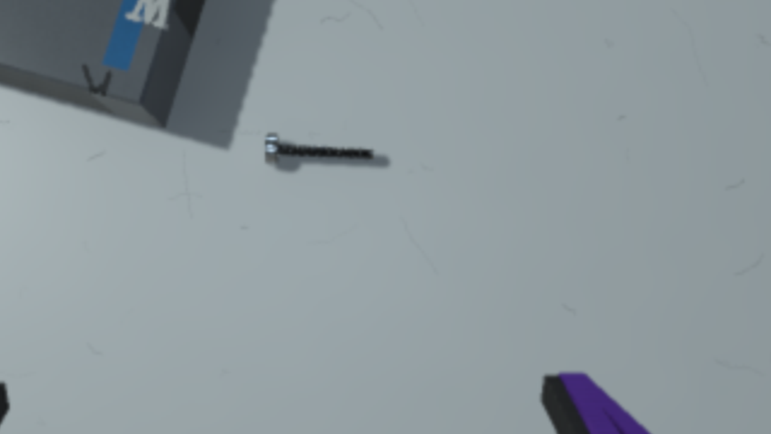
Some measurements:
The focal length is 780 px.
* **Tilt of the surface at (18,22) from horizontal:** 0 degrees
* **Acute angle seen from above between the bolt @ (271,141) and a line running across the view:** 3 degrees
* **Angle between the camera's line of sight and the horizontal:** 82 degrees
